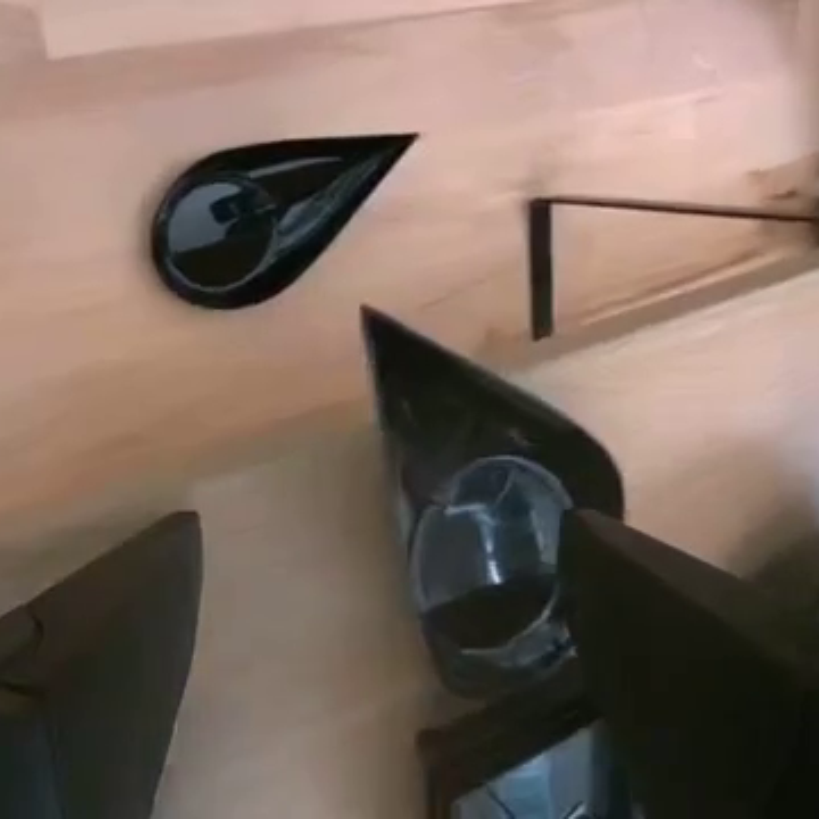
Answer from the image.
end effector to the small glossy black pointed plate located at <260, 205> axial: 16.1 centimeters
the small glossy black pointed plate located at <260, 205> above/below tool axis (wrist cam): up: 3.4 centimeters
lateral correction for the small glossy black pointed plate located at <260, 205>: left: 2.9 centimeters
